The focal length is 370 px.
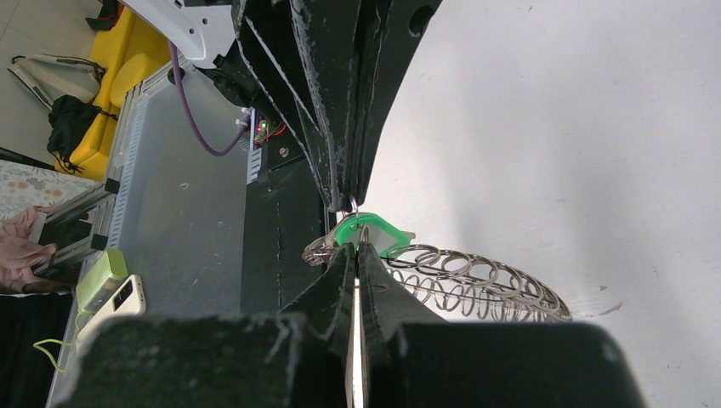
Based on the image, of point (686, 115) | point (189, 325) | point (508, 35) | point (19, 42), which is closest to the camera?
point (189, 325)

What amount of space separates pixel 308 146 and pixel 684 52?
0.350 metres

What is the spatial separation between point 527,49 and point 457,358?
0.431m

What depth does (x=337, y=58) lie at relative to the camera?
10.4cm

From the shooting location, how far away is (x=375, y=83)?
0.381ft

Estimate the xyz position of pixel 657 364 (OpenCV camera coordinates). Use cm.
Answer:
(20.3, 10.8, 24.9)

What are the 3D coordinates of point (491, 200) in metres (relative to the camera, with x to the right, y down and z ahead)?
(0.124, -0.007, 0.348)

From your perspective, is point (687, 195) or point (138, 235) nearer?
point (687, 195)

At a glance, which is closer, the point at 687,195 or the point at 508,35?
the point at 687,195

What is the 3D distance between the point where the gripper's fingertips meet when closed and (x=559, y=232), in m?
0.232

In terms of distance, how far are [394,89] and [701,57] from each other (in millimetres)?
335

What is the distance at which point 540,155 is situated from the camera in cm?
34.0

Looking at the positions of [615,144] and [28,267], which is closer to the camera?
[615,144]

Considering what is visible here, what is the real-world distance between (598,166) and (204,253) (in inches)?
19.79

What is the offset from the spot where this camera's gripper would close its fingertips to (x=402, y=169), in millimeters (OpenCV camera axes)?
(48, -60, 264)

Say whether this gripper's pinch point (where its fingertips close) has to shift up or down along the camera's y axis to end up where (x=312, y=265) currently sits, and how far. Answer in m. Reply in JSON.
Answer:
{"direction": "down", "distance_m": 0.050}

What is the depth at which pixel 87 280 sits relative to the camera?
0.643m

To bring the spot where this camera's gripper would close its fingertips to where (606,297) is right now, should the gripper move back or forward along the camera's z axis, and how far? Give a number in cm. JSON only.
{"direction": "forward", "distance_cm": 12.7}

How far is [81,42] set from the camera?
8.225 ft

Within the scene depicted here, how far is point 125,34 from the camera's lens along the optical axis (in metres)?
2.342

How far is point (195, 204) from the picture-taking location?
1.954 ft

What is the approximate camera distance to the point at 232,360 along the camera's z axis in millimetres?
31

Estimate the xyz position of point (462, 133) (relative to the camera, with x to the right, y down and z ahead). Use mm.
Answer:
(108, -79, 390)

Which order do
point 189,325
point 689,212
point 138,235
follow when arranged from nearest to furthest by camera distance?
point 189,325 < point 689,212 < point 138,235

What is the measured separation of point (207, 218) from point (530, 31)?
500 millimetres

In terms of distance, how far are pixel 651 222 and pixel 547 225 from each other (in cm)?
7.2

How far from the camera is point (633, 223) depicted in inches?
11.19
